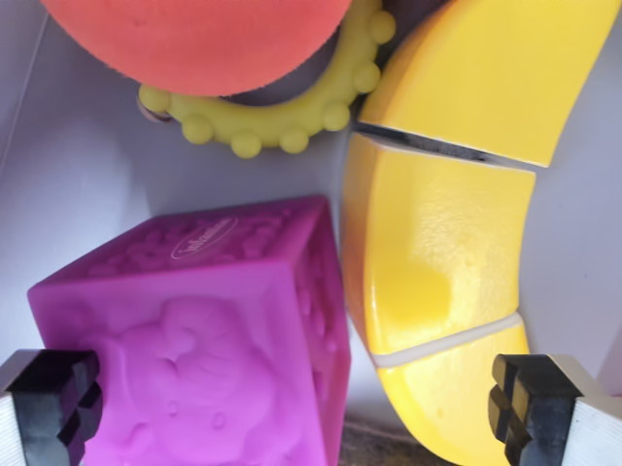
Check if pixel x=291, y=79 is closer to camera than pixel x=135, y=414.

no

Check if pixel x=501, y=277 is closer to camera than pixel x=78, y=24.

no

Check if pixel x=62, y=65 is closer to camera than pixel x=397, y=78.

no

What is the distance between the camera and pixel x=417, y=22?

123 mm

Please compute the straight-line distance between pixel x=291, y=79 and pixel x=417, y=22.

34 mm

